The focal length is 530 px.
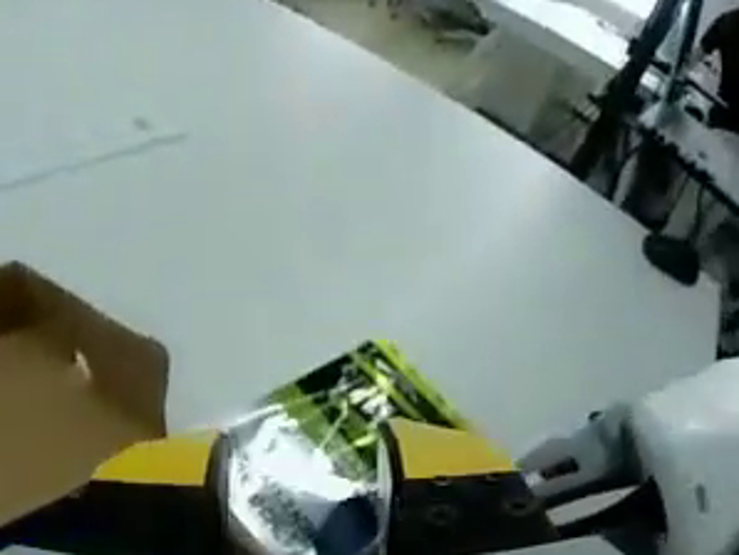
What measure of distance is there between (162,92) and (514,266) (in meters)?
0.411

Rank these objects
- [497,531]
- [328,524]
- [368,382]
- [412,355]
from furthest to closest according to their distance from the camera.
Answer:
[412,355] → [368,382] → [328,524] → [497,531]

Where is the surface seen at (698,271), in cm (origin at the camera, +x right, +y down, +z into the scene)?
(44.9, 0.8, 61.7)

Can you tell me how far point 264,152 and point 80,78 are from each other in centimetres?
23.0

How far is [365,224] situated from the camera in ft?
1.526

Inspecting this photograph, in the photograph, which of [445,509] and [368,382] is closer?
[445,509]

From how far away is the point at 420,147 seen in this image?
613 mm

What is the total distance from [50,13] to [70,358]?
24.41 inches

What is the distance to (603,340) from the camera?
1.524 feet

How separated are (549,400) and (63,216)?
0.393 metres

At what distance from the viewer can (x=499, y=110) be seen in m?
2.778

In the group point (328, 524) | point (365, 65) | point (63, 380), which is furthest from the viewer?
point (365, 65)

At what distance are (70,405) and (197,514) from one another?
0.163 metres

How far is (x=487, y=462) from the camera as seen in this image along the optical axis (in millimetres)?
94

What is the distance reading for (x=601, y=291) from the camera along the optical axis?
0.525 metres

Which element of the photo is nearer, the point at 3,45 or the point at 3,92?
the point at 3,92

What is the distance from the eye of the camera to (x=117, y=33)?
1.921 ft

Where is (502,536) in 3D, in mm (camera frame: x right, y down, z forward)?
(21, 40, 73)

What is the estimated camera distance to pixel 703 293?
0.611m

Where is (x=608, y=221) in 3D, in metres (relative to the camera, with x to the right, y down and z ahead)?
(0.323, -0.064, 0.654)

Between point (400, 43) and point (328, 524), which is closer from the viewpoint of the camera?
point (328, 524)

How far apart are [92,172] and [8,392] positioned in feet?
0.771

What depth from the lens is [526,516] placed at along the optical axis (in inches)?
3.03
